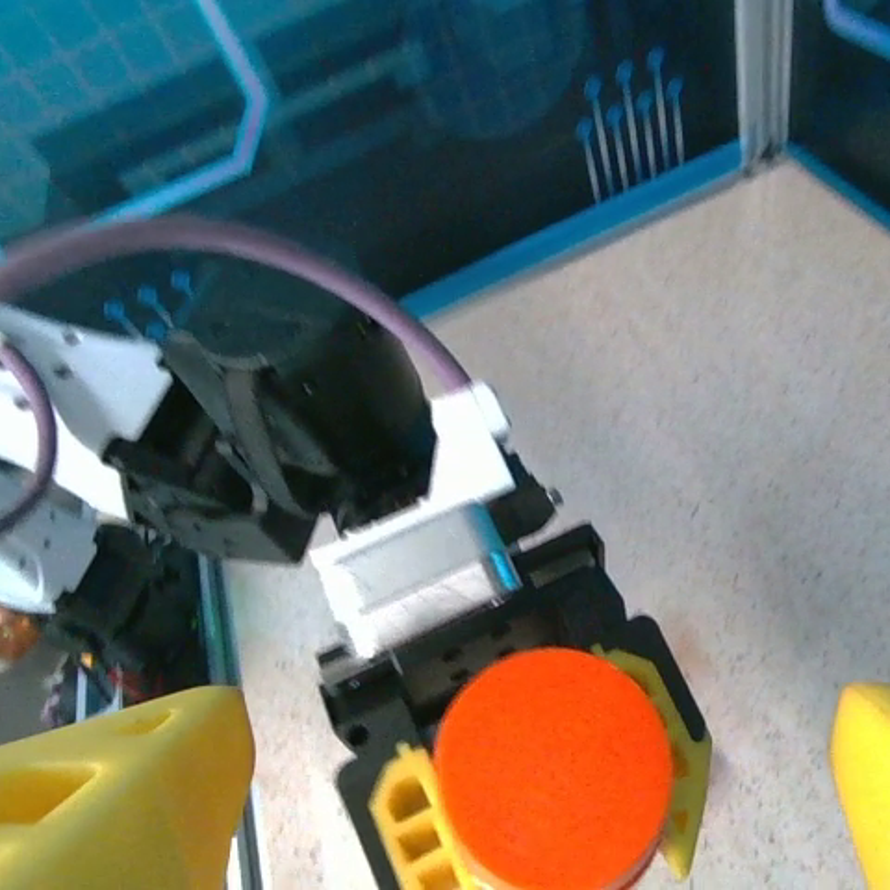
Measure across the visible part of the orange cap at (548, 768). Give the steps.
True span ≈ 4.8 cm
Opposite edges: (436, 768), (672, 768)
Span in the image = 672 − 436 = 236 px
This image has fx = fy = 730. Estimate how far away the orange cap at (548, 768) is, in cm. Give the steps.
Depth = focal length × true span ÷ span in the image = 730 × 4.8 ÷ 236 = 14.8 cm
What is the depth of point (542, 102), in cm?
74.2
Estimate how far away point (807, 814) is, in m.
0.432
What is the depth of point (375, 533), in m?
0.172
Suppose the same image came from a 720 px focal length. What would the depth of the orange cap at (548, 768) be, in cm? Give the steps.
Depth = focal length × true span ÷ span in the image = 720 × 4.8 ÷ 236 = 14.6 cm
